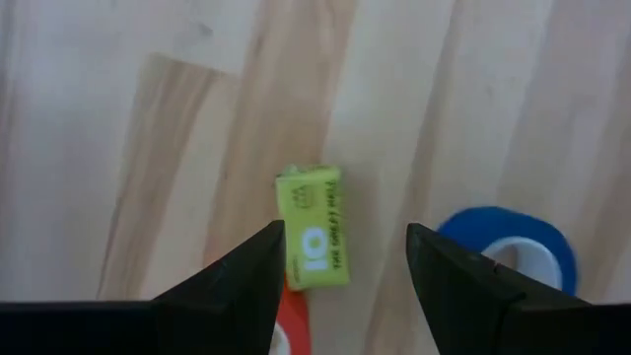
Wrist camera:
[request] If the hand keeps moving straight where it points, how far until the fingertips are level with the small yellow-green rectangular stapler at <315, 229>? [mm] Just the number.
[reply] 29
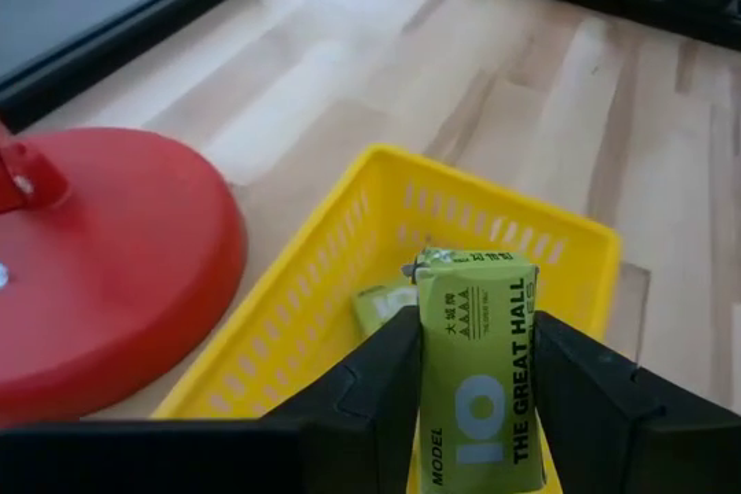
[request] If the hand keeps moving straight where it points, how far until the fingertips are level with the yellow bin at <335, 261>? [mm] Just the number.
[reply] 85
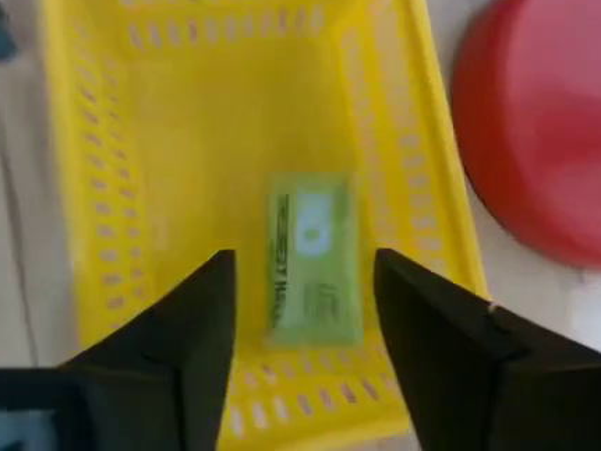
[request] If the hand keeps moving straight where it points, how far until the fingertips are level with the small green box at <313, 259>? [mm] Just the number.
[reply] 47
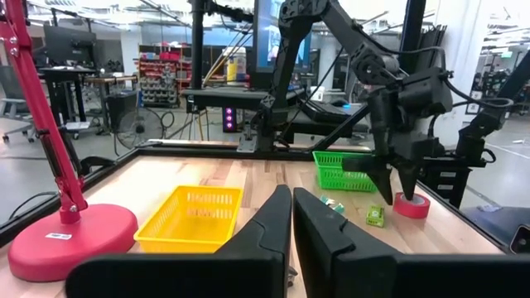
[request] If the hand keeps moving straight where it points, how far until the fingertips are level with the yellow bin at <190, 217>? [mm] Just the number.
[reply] 288
